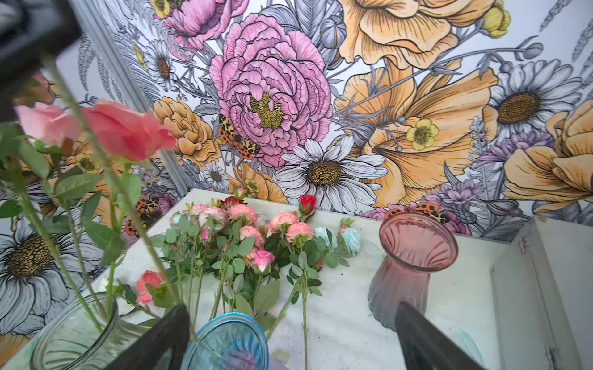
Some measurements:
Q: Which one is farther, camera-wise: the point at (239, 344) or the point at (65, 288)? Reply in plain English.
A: The point at (65, 288) is further away.
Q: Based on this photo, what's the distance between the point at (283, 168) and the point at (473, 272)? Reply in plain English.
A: Best guess: 53.5 centimetres.
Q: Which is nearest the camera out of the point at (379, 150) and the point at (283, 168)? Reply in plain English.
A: The point at (379, 150) is closer to the camera.
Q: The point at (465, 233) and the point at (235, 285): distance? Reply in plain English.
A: Just about 61.4 centimetres.
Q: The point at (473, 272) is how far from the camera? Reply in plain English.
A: Depth: 46.9 centimetres.
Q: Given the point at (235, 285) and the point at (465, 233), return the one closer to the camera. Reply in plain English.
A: The point at (235, 285) is closer to the camera.
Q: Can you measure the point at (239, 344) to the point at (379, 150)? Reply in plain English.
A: 46.7 centimetres
